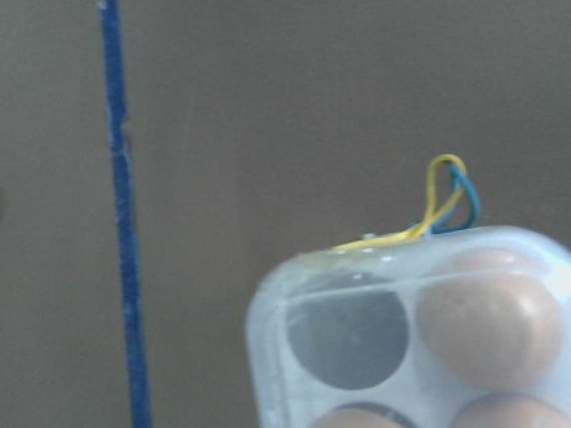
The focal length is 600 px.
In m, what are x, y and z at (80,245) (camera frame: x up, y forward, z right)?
(-0.014, 0.278, -0.095)

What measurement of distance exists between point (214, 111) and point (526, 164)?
127 millimetres

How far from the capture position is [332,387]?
0.21 metres

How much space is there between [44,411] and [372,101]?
20.8 cm

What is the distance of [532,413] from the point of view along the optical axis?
17.6 centimetres

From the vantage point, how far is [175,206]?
263 mm

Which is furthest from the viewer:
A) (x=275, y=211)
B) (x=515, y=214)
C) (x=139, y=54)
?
(x=139, y=54)

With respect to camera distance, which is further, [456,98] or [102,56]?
[102,56]

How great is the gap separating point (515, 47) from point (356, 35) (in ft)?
0.20

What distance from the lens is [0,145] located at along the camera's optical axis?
11.56 inches

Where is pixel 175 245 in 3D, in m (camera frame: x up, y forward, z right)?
(-0.014, 0.263, -0.048)

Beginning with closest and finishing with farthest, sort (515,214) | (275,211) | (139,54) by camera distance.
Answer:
(515,214) < (275,211) < (139,54)

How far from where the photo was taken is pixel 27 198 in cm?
28.8

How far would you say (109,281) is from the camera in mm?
273

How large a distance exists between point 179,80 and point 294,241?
0.290 feet

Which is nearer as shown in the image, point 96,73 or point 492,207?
point 492,207

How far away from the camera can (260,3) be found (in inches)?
9.95

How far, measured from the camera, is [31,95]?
0.29 meters

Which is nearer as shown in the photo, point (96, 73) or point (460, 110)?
point (460, 110)

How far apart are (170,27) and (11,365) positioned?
0.18 meters

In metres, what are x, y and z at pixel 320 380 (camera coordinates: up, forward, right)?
(-0.059, 0.212, 0.012)

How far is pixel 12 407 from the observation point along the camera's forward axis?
0.948 feet

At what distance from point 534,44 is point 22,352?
10.31 inches
